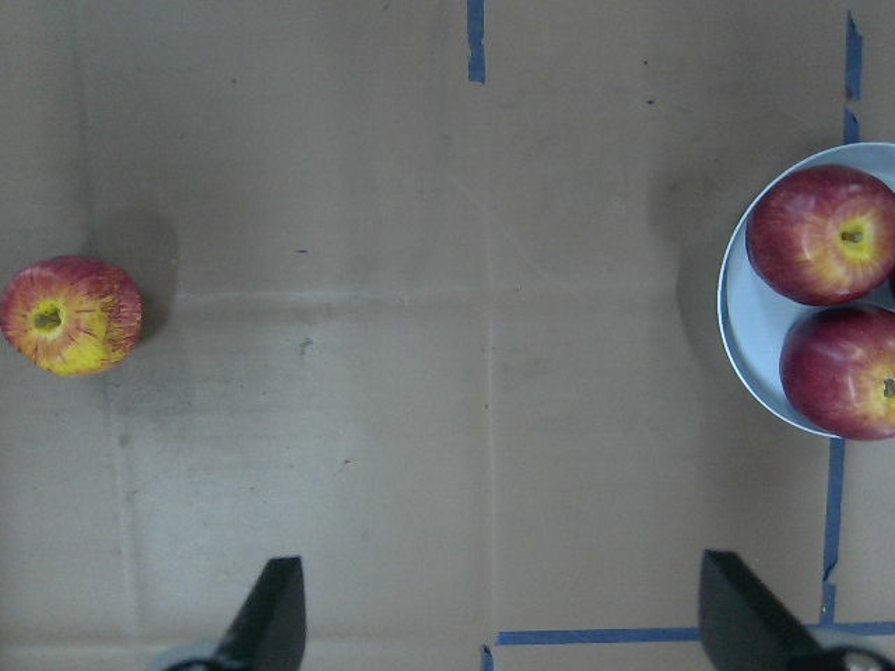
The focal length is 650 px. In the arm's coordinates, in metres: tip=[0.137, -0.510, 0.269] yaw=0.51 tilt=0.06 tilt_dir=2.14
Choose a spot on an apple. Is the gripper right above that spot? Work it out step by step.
Apple: pixel (70, 308)
Going straight down, the gripper lands at: (471, 401)
Error right in the image ≈ -0.222 m
Error up in the image ≈ 0.067 m
Image right, in the arm's axes = (cos(yaw), sin(yaw)) = (cos(0.51), sin(0.51)) = (0.873, 0.488)
Image up, in the arm's axes = (-sin(yaw), cos(yaw)) = (-0.488, 0.873)
Move = error right × image right + error up × image up = -0.222 × (0.873, 0.488) + 0.067 × (-0.488, 0.873) = (-0.227, -0.050) m
Goal = tip + move = (0.137, -0.510) + (-0.227, -0.050) = (-0.090, -0.560) m
Distance to move = √((-0.227)² + (-0.050)²) = 0.232 m
Lined up (within 0.02 m)? 0.232 ≥ 0.02, so no
